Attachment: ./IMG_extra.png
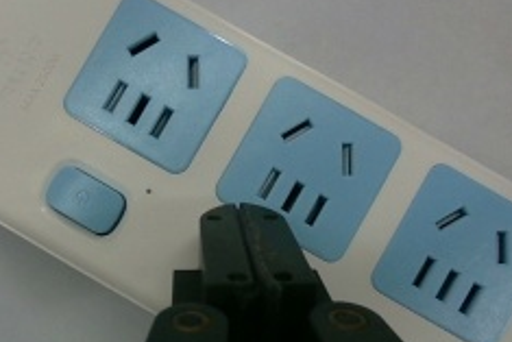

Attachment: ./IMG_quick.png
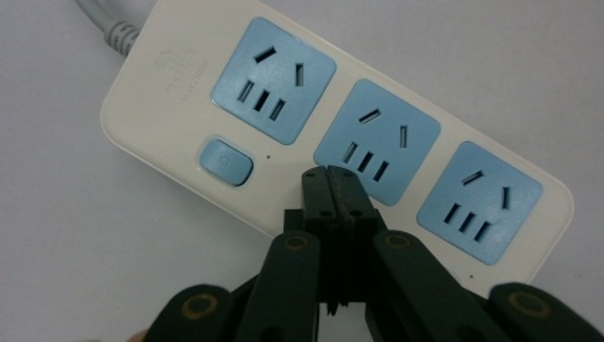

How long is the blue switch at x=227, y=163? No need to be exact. I'd say 2 cm.
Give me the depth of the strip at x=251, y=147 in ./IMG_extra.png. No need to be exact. Close to 12 cm.
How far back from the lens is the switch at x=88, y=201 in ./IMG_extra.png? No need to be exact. Looks like 11 cm.
